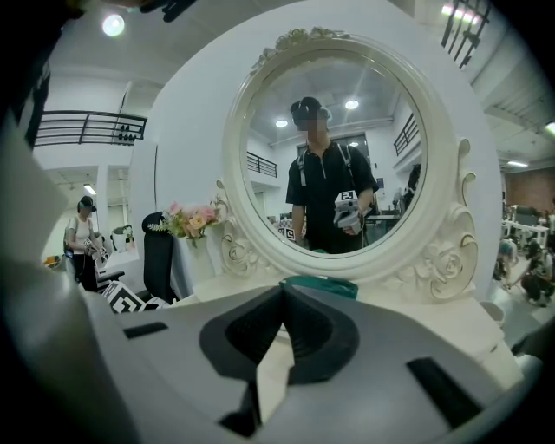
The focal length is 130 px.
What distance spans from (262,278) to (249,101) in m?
0.54

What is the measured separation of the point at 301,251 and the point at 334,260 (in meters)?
0.08

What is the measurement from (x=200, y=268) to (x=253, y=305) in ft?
1.43

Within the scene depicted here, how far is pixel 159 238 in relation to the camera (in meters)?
0.74

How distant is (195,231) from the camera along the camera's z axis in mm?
334

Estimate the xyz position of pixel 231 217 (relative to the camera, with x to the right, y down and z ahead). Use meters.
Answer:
(-0.143, -0.010, 0.372)

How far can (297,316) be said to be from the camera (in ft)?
0.27

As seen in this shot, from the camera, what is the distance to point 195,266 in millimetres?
393

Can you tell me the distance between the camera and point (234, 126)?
0.34 m

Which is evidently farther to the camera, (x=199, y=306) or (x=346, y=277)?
(x=346, y=277)

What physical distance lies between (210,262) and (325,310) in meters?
0.47

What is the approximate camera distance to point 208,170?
0.44 meters

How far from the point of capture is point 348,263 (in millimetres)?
234

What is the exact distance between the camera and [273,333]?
3.33 inches

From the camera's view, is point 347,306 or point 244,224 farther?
point 244,224

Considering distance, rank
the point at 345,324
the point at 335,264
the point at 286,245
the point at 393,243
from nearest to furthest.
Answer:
the point at 345,324 < the point at 393,243 < the point at 335,264 < the point at 286,245

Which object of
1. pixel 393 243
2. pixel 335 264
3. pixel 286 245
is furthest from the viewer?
pixel 286 245

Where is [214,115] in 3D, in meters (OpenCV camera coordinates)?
(-0.256, -0.409, 0.396)

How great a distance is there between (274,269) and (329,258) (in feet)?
0.46

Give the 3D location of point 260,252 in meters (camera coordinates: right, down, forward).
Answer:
(-0.051, 0.082, 0.325)

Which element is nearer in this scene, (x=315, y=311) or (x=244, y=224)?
(x=315, y=311)

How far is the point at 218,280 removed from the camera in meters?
0.40

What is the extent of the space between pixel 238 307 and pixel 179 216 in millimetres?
377
